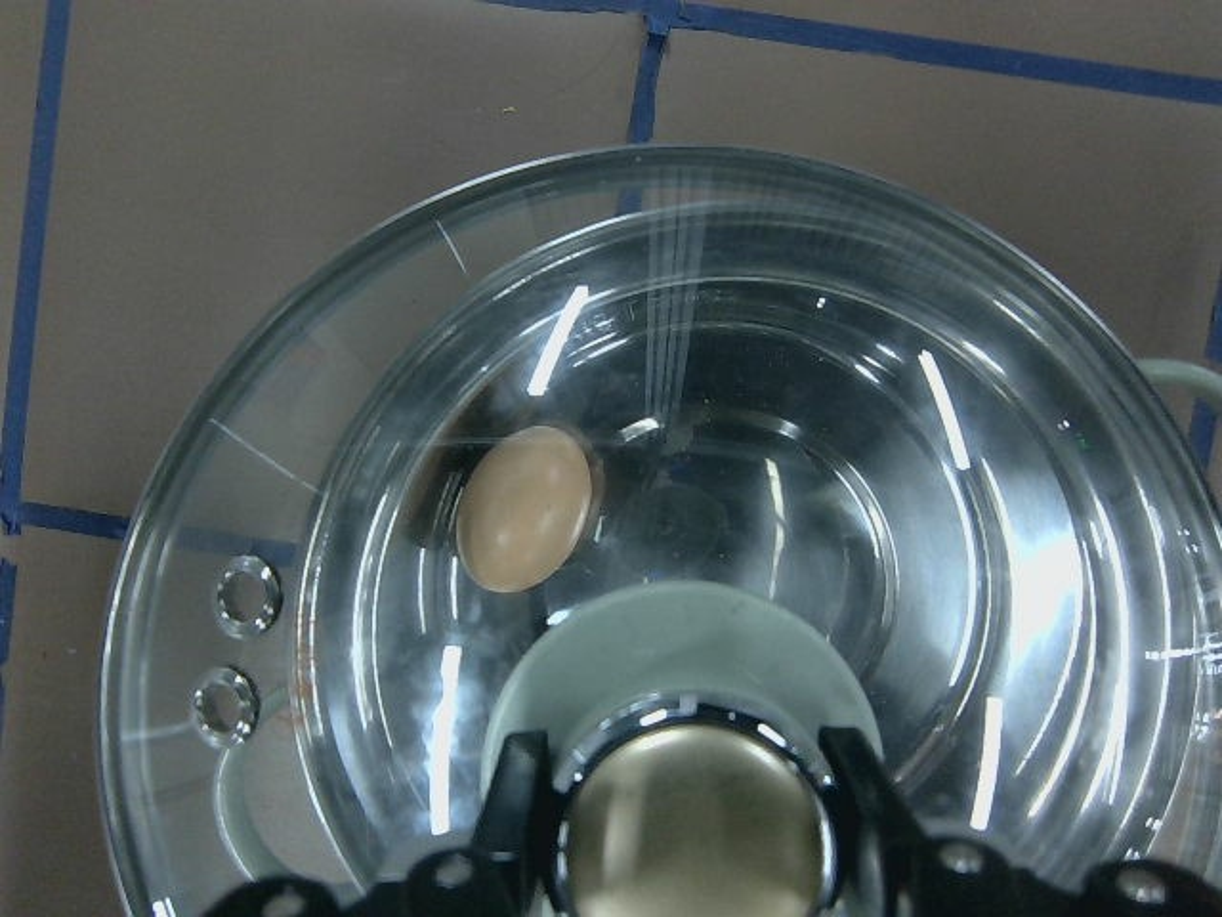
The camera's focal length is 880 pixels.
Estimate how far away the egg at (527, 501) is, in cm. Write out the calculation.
Actual size ≈ 5.4 cm
Edges: (485, 588), (562, 432)
Size in the image = √((562 − 485)² + (588 − 432)²) = 174 px
Distance = focal length × actual size ÷ size in the image = 880 × 5.4 ÷ 174 = 27.3 cm
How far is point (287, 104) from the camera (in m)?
0.352
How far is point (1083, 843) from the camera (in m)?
0.215
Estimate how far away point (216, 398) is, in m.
0.199
